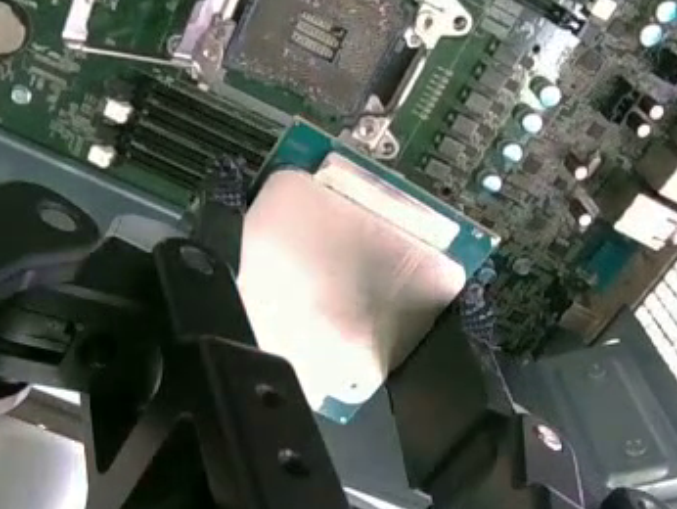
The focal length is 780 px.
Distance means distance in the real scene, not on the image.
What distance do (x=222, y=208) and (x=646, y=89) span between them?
0.245 metres

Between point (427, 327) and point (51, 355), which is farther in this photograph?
point (427, 327)

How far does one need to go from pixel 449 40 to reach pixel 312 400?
19.8cm

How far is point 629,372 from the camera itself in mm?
303

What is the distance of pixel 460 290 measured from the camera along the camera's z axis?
0.146 m

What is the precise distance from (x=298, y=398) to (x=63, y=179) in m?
0.261

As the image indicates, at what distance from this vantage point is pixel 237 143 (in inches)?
12.87

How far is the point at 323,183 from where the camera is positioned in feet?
0.444

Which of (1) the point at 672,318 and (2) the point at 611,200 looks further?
(2) the point at 611,200

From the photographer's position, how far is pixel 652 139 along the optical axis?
0.332 metres

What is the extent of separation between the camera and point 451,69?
318 millimetres

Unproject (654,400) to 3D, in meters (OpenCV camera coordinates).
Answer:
(0.115, 0.053, 0.288)

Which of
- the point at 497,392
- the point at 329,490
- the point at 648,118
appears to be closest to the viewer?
the point at 329,490

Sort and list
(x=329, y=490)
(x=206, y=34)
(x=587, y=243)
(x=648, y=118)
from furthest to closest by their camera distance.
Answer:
(x=587, y=243) → (x=648, y=118) → (x=206, y=34) → (x=329, y=490)

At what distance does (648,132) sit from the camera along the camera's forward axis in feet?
1.053

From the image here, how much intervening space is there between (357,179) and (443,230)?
1.9 cm

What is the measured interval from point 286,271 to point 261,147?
194 mm

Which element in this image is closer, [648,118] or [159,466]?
[159,466]

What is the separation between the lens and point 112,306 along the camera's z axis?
100 millimetres

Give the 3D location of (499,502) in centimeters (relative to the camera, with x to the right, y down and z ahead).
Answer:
(2.2, 3.4, 10.5)

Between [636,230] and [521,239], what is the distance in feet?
0.165

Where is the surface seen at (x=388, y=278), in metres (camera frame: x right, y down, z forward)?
(0.009, 0.005, 0.144)

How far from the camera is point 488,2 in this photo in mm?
308
